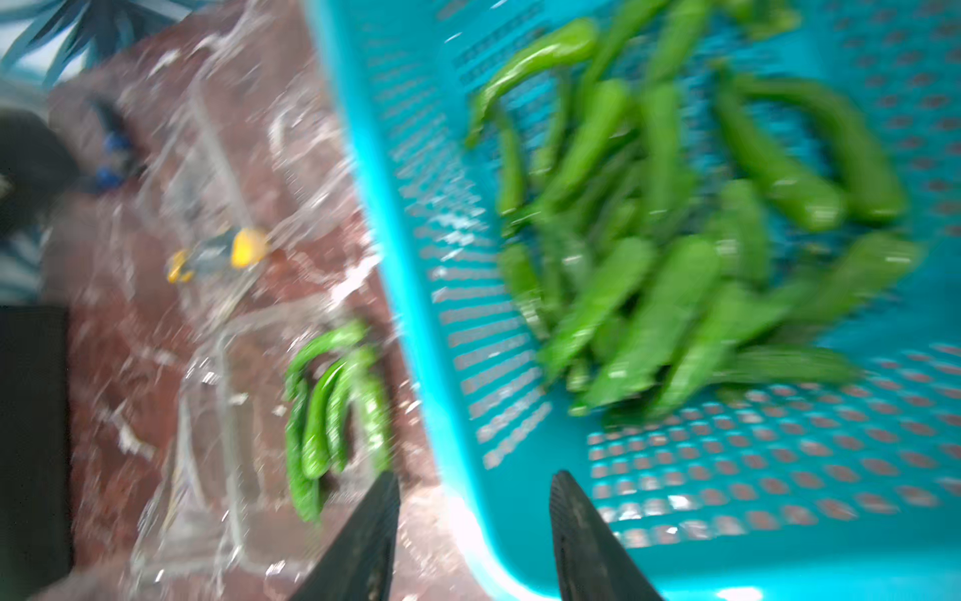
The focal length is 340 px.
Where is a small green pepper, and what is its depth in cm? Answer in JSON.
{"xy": [618, 276], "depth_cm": 16.7}
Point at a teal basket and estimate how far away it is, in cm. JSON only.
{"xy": [792, 495], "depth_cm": 12.4}
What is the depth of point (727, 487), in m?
0.137
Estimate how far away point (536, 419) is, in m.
0.186
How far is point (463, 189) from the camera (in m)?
0.228
